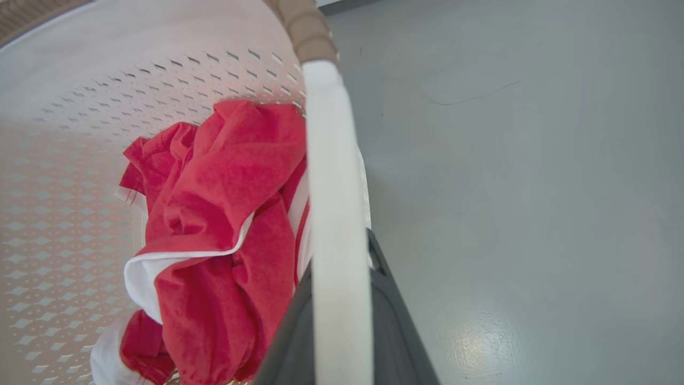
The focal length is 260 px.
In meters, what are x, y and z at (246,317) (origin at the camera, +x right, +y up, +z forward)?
(-0.051, -0.068, 0.141)

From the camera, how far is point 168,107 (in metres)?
0.19

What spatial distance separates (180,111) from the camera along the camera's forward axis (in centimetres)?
19.2

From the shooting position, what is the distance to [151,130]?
8.40 inches

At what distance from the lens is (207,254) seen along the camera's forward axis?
12.8 cm

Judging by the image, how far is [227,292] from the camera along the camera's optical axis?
5.43 inches

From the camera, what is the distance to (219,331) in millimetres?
138

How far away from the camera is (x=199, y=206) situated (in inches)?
5.48

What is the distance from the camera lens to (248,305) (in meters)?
0.14

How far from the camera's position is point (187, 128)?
198 mm
